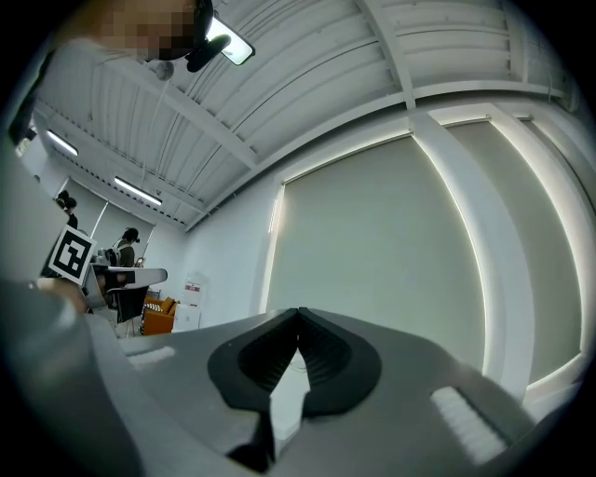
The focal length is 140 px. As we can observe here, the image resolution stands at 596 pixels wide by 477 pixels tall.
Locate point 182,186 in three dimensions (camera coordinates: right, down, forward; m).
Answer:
(-2.324, -1.040, 2.260)

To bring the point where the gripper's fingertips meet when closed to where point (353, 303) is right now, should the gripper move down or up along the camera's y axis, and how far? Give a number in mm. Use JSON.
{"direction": "down", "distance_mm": 350}

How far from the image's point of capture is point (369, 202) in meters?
1.015

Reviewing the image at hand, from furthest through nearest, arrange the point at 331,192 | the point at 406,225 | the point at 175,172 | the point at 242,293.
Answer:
the point at 175,172, the point at 331,192, the point at 242,293, the point at 406,225

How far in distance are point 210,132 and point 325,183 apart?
1.449 m

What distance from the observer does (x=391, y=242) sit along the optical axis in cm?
81.3

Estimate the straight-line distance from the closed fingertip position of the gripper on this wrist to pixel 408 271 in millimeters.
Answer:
885

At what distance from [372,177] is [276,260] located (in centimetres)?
115.9

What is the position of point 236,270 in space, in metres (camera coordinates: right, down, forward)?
(-0.658, 0.335, 1.382)

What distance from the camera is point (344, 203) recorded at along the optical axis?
114.6cm

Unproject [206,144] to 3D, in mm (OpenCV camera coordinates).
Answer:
(-1294, -1310, 1541)

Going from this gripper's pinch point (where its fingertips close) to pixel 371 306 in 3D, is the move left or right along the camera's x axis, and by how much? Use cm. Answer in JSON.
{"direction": "right", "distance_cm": 43.4}

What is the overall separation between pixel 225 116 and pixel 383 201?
1904 mm

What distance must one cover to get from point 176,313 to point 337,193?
239.3cm

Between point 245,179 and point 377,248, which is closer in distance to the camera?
point 377,248

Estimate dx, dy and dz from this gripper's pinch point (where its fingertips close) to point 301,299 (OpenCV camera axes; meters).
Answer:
(0.024, 0.409, 0.913)

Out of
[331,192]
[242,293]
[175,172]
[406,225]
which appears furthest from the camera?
[175,172]

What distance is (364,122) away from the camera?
1132 millimetres

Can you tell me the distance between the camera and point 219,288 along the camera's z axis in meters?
1.459

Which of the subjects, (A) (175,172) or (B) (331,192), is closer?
(B) (331,192)

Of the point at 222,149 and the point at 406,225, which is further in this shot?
the point at 222,149

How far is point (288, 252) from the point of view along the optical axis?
1.283 m

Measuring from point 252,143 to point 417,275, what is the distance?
2.155 metres

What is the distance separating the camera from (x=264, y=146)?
1.634 m

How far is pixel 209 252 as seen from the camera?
6.716 ft

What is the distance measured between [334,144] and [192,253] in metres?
3.419

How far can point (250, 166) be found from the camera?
67.09 inches
